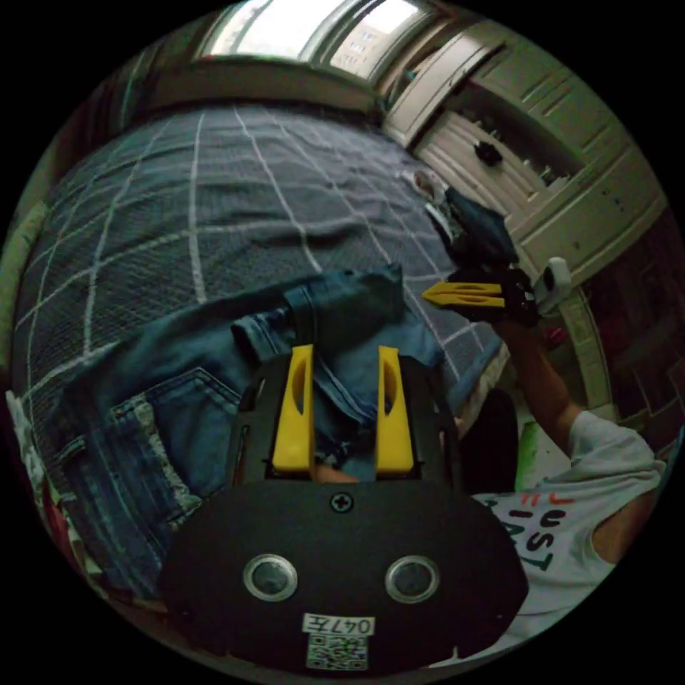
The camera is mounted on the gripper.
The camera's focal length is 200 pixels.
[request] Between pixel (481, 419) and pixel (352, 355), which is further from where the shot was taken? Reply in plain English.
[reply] Pixel (481, 419) is farther.
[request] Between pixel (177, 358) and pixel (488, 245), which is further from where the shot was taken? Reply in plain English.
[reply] Pixel (488, 245) is farther.
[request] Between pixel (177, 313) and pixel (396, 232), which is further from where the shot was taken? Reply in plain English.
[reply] Pixel (396, 232) is farther.
